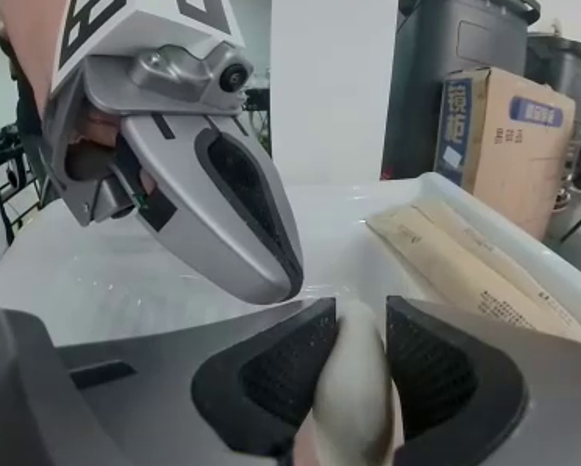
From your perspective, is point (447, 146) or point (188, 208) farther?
point (447, 146)

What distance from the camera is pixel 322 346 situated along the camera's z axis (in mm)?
101

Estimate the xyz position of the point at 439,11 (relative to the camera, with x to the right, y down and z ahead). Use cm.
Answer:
(40.4, -65.0, 40.8)

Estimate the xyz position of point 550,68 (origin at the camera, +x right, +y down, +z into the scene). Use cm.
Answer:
(119.8, -74.7, 49.3)

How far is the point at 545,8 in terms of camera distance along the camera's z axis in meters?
0.594

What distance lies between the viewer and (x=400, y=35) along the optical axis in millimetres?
547

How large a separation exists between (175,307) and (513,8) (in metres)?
1.134

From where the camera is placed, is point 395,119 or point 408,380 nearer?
point 408,380

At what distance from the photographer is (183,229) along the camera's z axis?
9.7 cm

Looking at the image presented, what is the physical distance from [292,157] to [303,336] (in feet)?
1.415

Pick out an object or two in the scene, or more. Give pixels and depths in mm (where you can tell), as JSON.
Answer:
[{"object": "grey bin", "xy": [459, 66]}, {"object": "cardboard box", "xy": [497, 146], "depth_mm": 424}]

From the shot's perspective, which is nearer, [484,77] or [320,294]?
[320,294]

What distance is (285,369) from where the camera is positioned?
0.078 metres

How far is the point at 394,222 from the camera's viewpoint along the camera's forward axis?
0.638 feet

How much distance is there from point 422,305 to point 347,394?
49 millimetres

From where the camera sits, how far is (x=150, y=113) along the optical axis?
8.9cm

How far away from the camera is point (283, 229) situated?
5.19 inches

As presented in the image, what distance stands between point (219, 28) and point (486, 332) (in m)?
0.182
